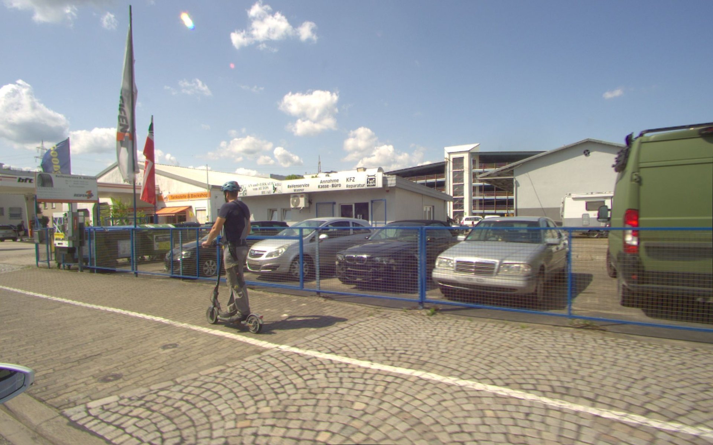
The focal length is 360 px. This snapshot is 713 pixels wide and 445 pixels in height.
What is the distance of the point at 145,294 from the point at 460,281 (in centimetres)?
615

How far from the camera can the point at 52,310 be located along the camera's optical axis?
6272mm

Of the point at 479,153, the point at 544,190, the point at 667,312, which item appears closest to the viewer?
the point at 667,312

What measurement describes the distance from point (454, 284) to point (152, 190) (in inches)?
602

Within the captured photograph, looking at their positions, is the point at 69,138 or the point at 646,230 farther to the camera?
the point at 69,138

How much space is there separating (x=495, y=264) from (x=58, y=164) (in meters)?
23.9

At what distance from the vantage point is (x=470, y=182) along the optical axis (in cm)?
7685

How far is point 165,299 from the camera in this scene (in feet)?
22.3

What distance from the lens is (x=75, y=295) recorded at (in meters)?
7.43

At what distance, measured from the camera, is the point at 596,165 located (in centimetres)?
2851

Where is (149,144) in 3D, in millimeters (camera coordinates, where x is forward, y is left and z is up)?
(16233, 9242, 3641)

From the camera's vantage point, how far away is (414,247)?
5.67 meters

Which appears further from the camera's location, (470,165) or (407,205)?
(470,165)

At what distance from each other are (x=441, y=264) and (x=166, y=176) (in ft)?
121

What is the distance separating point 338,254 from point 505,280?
345 centimetres

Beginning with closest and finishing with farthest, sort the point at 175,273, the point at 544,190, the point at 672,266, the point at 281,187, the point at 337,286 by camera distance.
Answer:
1. the point at 672,266
2. the point at 337,286
3. the point at 175,273
4. the point at 281,187
5. the point at 544,190

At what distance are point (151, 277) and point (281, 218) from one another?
385 inches

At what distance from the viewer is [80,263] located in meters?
11.4

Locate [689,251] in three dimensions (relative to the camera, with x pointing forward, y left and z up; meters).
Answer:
(4.81, -4.38, -0.28)

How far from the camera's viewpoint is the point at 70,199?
1353 centimetres

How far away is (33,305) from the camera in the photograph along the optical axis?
674 cm

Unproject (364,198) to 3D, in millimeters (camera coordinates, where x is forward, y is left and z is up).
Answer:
(16818, -342, 1366)

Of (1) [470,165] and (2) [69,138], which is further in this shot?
(1) [470,165]
